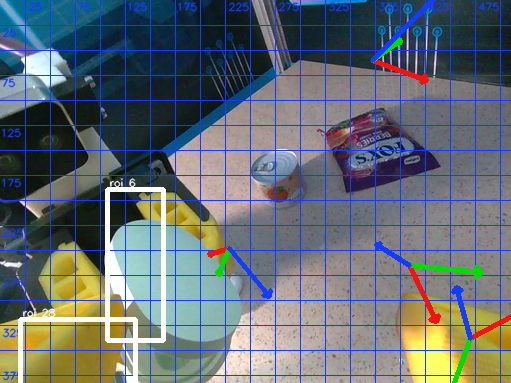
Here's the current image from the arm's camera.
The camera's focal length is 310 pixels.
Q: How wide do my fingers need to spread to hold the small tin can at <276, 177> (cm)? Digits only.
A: 6.9
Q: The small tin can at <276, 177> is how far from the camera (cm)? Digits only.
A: 46.0
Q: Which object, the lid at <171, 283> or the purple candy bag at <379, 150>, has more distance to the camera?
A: purple candy bag
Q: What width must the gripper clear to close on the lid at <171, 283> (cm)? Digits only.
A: 5.5
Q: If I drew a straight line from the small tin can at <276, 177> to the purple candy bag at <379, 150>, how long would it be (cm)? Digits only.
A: 16.0
